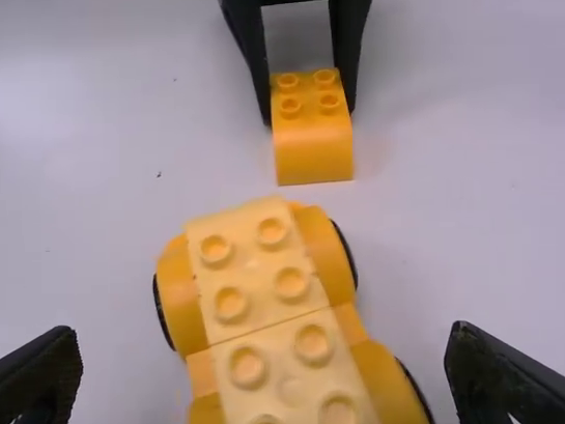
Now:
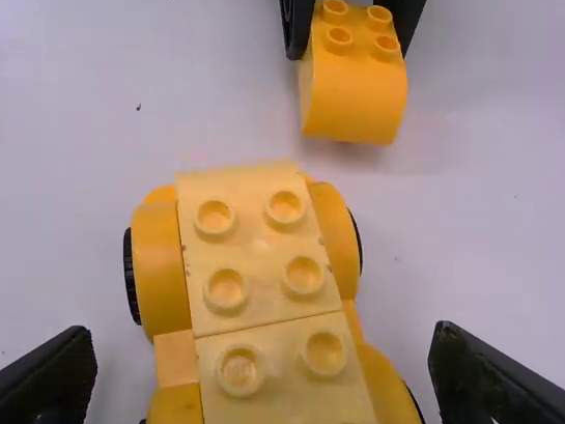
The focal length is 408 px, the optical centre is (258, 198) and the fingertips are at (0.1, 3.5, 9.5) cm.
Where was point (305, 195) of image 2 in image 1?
[287, 218]
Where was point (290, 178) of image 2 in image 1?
[273, 207]
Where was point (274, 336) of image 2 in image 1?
[271, 334]
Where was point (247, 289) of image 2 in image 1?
[246, 301]
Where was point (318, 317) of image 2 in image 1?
[308, 315]
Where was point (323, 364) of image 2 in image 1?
[316, 353]
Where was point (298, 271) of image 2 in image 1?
[286, 280]
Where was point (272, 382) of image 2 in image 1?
[274, 372]
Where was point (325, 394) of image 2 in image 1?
[319, 377]
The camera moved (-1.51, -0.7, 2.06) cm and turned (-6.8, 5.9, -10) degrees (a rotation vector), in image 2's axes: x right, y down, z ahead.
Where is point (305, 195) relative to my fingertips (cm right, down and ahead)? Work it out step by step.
Same point in image 1: (287, 218)
Lens distortion: small
With the camera's turn undone = (287, 218) rotated by (6.8, -5.9, 10) degrees = (245, 171)
Shift in x = 245 - 305 = -60 px
Pixels from centre = 245 - 258 = -13 px
Depth = (focal length * move right - pixels from centre * move ahead) / shift = (408 * (-1.51) - (-13) * 2.06) / (-60) = (-616.08 - (-26.78)) / (-60) = -589.3 / (-60) = 9.8 cm
Right of the camera = (x - centre x) * depth / focal length = (305 - 258) * 9.8 / 408 = 1.1 cm
Down from the camera = (y - centre y) * depth / focal length = (195 - 198) * 9.8 / 408 = -0.1 cm
Offset = (right, down, depth) - fingertips = (1.1, -0.1, 9.8) - (0.1, 3.5, 9.5) = (1.0, -3.6, 0.3) cm
Would the fingertips close on that exact spot? no
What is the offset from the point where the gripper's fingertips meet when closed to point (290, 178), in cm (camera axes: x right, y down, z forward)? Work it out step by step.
Same point in image 1: (273, 207)
Lens distortion: small
With the camera's turn undone = (273, 207) rotated by (6.8, -5.9, 10) degrees = (234, 157)
Shift in x = 234 - 290 = -56 px
Pixels from centre = 234 - 258 = -24 px
Depth = (focal length * move right - pixels from centre * move ahead) / shift = (408 * (-1.51) - (-24) * 2.06) / (-56) = (-616.08 - (-49.44)) / (-56) = -566.64 / (-56) = 10.1 cm
Right of the camera = (x - centre x) * depth / focal length = (290 - 258) * 10.1 / 408 = 0.8 cm
Down from the camera = (y - centre y) * depth / focal length = (178 - 198) * 10.1 / 408 = -0.5 cm
Offset = (right, down, depth) - fingertips = (0.8, -0.5, 10.1) - (0.1, 3.5, 9.5) = (0.7, -4.0, 0.6) cm
Would the fingertips close on that exact spot? no
